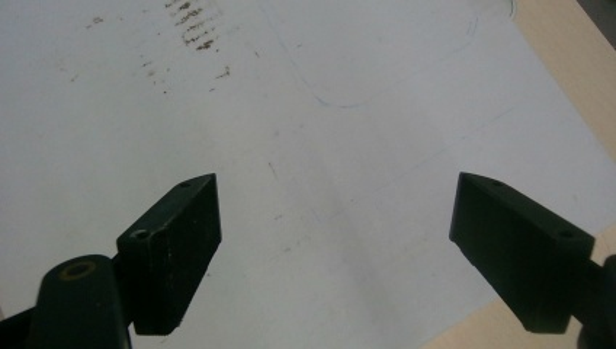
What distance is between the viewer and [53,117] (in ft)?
0.890

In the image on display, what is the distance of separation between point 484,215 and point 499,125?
0.232 metres

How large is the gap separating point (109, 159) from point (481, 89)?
33.0 cm

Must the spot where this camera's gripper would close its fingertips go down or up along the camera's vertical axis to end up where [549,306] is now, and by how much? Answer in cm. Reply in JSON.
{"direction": "down", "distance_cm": 2.2}

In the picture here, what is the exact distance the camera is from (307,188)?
10.39 inches

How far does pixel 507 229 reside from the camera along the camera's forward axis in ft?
0.251

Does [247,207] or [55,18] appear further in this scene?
[55,18]

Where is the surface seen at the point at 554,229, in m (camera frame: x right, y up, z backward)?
(0.053, -0.012, -0.067)

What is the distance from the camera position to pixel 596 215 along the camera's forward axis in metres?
0.264

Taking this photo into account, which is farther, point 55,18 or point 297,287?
point 55,18

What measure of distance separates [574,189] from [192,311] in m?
0.332

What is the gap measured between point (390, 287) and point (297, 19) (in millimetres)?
248

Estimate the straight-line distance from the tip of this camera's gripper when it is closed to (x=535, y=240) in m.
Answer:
0.061

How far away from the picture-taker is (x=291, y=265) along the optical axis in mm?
253

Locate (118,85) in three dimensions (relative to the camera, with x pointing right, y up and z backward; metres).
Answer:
(-0.167, 0.079, -0.277)

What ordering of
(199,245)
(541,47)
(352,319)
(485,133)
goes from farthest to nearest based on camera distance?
(541,47), (485,133), (352,319), (199,245)

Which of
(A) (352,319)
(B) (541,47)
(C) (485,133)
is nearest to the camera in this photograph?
(A) (352,319)

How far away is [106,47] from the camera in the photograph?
0.283 metres

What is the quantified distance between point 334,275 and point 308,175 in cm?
8.4

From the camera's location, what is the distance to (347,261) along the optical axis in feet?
0.834

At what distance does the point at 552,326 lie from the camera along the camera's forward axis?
0.069m

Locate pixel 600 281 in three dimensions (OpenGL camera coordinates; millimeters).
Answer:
(58, -21, -62)

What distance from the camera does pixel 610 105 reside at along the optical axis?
29.0cm

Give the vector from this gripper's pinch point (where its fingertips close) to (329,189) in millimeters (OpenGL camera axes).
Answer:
(9, -6, -152)

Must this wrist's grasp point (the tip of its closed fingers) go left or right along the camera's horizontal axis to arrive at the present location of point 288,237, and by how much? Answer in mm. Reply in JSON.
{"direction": "left", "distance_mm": 24}

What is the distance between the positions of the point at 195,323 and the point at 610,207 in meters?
0.355

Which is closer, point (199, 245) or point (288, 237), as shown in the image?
point (199, 245)
